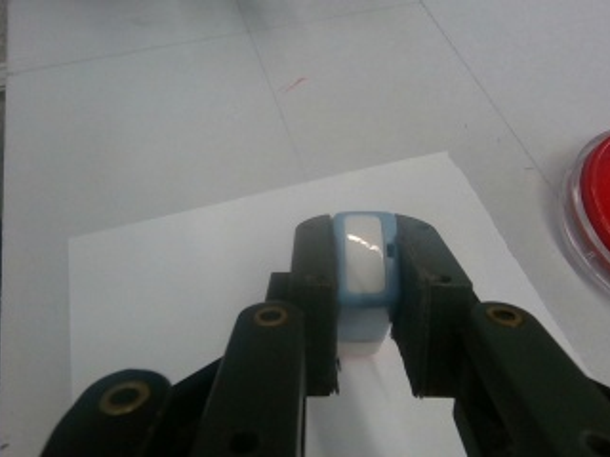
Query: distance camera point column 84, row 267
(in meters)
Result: 0.142 m.
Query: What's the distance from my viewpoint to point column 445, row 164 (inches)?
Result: 6.5 in from the camera.
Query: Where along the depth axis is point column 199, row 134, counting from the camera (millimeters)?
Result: That's 170 mm.
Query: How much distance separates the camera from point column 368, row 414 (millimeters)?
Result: I'd estimate 121 mm.
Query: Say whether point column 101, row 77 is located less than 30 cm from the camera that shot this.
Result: yes
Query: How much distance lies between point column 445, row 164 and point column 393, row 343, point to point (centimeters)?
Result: Close to 7.7 cm.
